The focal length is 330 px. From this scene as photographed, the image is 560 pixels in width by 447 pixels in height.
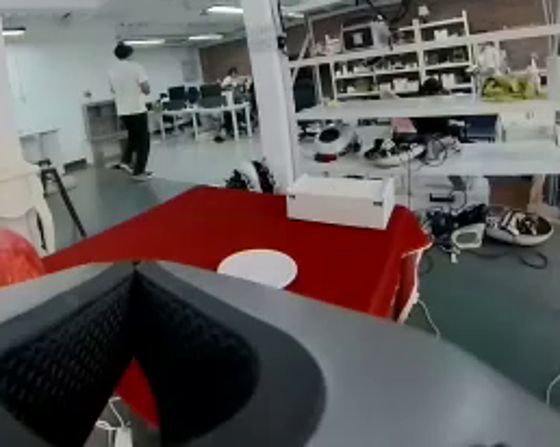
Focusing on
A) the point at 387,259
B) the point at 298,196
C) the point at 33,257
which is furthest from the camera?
the point at 298,196

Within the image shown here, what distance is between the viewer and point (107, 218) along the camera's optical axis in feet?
9.826

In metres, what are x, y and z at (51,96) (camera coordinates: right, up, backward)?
(-3.514, 1.850, -3.995)

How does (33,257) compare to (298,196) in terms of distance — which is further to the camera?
(298,196)

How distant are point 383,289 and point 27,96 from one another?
209.28 inches

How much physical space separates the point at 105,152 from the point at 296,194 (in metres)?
5.017

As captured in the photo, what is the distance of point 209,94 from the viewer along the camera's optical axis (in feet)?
18.641

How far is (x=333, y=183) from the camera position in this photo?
94.2 cm

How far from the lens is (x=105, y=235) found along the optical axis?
866 millimetres

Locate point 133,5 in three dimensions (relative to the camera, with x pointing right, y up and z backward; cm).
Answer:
(-203.3, 324.1, -383.4)

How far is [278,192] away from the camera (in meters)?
2.928

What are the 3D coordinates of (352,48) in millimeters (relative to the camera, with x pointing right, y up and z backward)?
(637, 1278, -2407)

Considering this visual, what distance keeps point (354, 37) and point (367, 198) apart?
206.5cm

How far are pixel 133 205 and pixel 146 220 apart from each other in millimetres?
2627

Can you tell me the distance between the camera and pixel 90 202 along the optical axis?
3.367 m

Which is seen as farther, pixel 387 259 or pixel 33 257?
pixel 387 259

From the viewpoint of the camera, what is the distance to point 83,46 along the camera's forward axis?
4176 millimetres

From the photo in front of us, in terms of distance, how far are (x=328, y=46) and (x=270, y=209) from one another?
214.0cm

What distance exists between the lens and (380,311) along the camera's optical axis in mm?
679

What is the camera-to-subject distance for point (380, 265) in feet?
2.347

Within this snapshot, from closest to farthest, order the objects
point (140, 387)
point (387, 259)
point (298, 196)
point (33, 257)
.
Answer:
point (33, 257) → point (140, 387) → point (387, 259) → point (298, 196)

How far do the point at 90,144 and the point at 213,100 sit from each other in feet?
7.993
